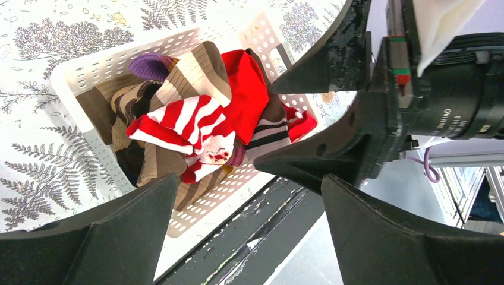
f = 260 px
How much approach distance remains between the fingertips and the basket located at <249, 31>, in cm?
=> roughly 32.4 cm
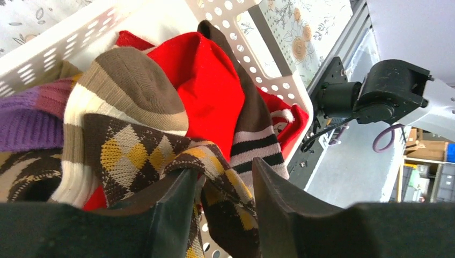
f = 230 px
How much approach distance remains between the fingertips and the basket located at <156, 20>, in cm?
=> roughly 15.2 cm
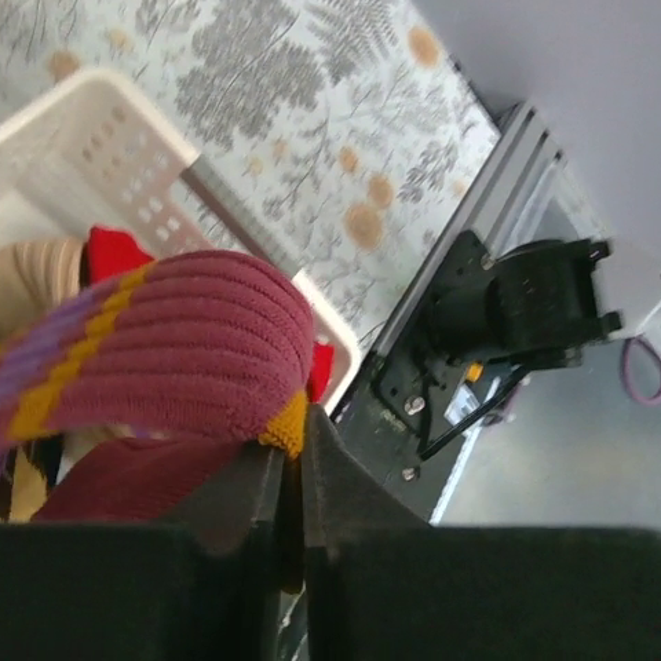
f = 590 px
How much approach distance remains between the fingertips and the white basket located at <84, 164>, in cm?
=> roughly 21.1 cm
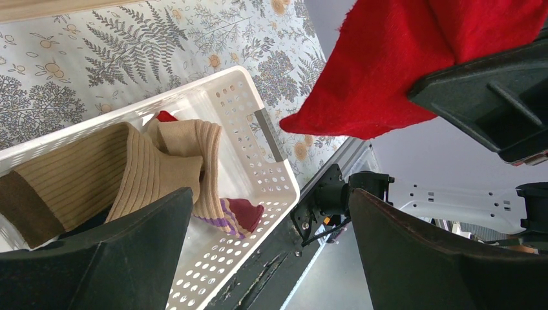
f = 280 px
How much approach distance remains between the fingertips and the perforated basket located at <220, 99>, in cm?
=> roughly 24.3 cm
